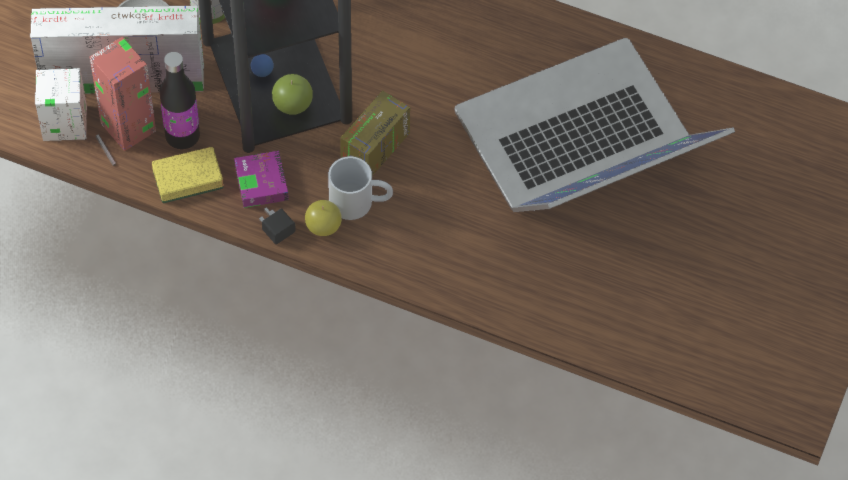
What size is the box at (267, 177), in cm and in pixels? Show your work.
Physical size ≈ 7.6 cm
Opposite edges: (239, 183), (283, 175)
Size in the image = √((283 - 239)² + (183 - 175)²) = 45 px
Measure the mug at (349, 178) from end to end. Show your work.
Physical size ≈ 9.6 cm
Opposite edges: (337, 161), (370, 207)
Size in the image = √((370 - 337)² + (207 - 161)²) = 57 px
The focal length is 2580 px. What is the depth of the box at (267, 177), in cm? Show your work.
Depth = focal length · physical size / size in the image = 2580 · 7.6 / 45 = 435.7 cm
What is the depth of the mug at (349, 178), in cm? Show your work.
Depth = focal length · physical size / size in the image = 2580 · 9.6 / 57 = 434.5 cm
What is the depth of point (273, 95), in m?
4.438
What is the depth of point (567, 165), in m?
4.418
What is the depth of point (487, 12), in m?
4.590
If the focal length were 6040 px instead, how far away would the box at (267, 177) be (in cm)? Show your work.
Depth = focal length · physical size / size in the image = 6040 · 7.6 / 45 = 1020.1 cm
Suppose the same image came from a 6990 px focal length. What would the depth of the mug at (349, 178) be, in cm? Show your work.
Depth = focal length · physical size / size in the image = 6990 · 9.6 / 57 = 1177.3 cm
